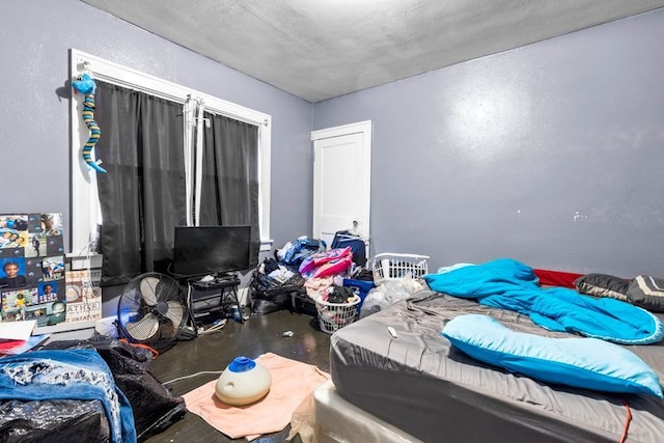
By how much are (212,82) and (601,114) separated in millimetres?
3512

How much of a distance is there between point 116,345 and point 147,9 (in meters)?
2.43

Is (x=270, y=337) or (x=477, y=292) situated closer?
(x=477, y=292)

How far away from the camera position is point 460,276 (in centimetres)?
214

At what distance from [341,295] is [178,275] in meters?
1.43

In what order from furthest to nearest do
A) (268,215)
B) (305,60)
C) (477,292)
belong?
(268,215)
(305,60)
(477,292)

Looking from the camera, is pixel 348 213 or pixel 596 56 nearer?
pixel 596 56

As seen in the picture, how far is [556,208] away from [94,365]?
3.34m

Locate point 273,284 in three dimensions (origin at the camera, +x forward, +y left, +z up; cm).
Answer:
(318, 61, -66)

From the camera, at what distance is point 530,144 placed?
2.75m

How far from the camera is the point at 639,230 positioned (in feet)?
7.71

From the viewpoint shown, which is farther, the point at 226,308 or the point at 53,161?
the point at 226,308

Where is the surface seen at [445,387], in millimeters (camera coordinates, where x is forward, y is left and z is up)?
(1056, -394, -575)

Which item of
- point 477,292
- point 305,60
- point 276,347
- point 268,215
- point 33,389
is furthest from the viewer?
point 268,215

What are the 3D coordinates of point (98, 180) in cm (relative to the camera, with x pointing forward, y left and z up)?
(238, 183, 32)

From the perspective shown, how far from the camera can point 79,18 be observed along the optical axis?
228cm

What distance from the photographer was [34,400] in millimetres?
1033

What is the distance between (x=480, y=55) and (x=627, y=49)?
3.50 feet

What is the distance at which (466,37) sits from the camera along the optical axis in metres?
2.66

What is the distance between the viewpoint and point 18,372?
1110 mm

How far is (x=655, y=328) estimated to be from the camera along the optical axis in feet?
4.42

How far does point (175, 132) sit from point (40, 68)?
37.3 inches

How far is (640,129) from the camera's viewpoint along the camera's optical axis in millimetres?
2338
